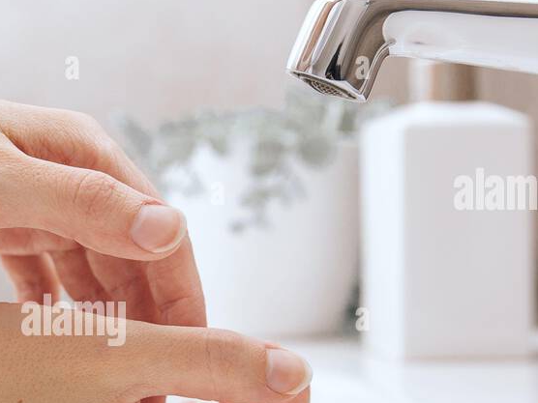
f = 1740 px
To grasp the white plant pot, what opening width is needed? 10.0 cm.
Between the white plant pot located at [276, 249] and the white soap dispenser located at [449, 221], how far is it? 12.1 cm.
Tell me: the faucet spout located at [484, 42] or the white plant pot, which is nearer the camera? The faucet spout.
